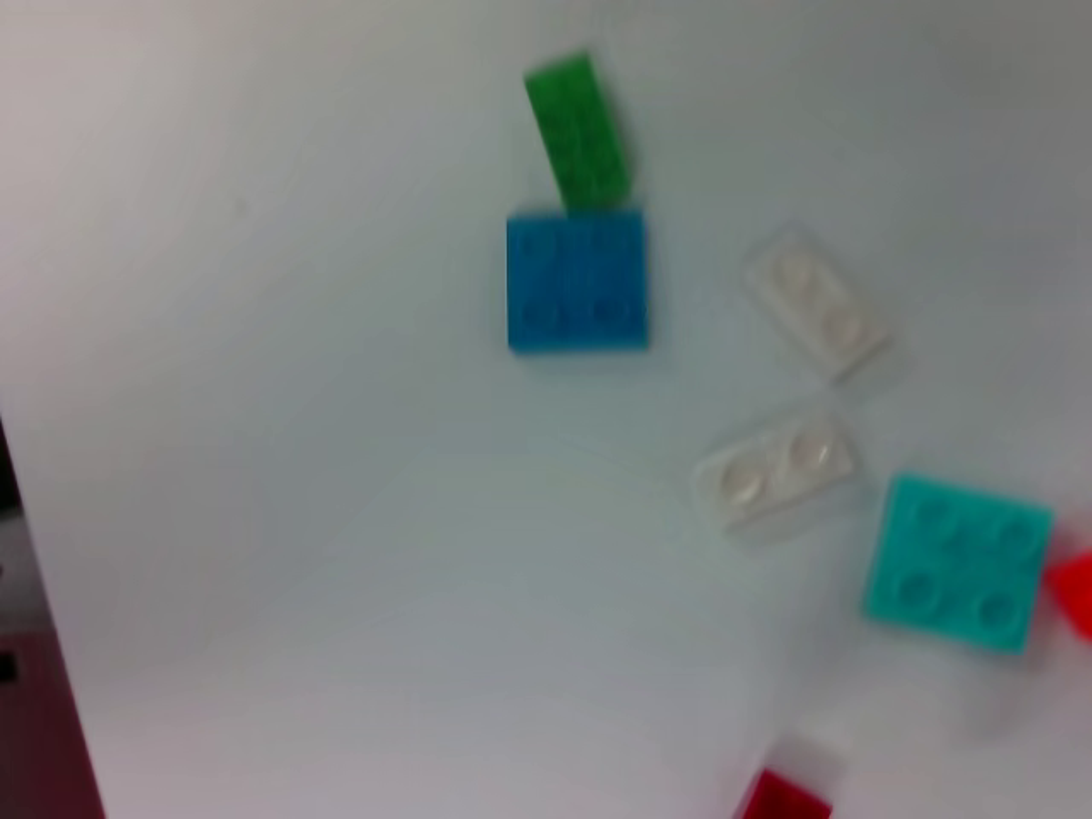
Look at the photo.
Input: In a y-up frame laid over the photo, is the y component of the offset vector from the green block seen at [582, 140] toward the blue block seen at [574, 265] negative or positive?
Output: Negative
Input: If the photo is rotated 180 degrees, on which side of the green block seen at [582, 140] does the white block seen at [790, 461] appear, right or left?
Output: Left
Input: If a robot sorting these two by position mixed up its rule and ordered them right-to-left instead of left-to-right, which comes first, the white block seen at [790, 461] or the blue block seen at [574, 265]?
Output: The white block
